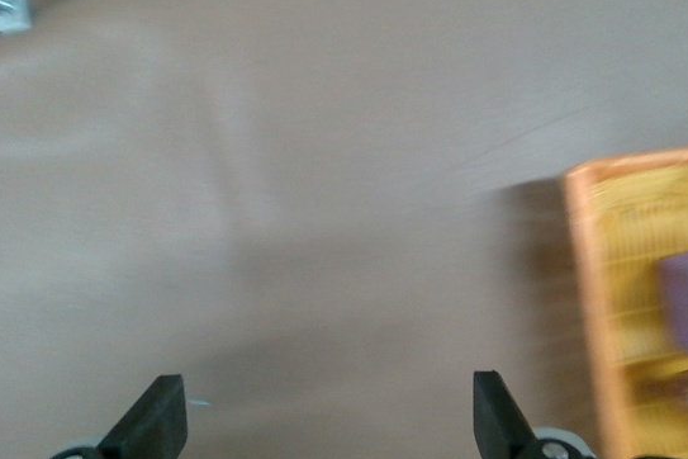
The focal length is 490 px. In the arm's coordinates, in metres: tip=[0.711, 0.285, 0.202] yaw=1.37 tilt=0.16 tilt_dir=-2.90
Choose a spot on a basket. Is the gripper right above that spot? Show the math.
Basket: pixel (641, 208)
Going straight down, the gripper lands at: (366, 289)
Offset right in the image ≈ 0.197 m
Offset up in the image ≈ 0.057 m
Image right, in the arm's axes = (cos(yaw), sin(yaw)) = (cos(1.37), sin(1.37)) = (0.199, 0.980)
Image up, in the arm's axes = (-sin(yaw), cos(yaw)) = (-0.980, 0.199)
Move = offset right × image right + offset up × image up = 0.197 × (0.199, 0.980) + 0.057 × (-0.980, 0.199) = (-0.017, 0.204) m
Target = tip + move = (0.711, 0.285) + (-0.017, 0.204) = (0.694, 0.489) m
Distance to move = √((-0.017)² + 0.204²) = 0.205 m
Lined up (within 0.02 m)? 0.205 ≥ 0.02, so no
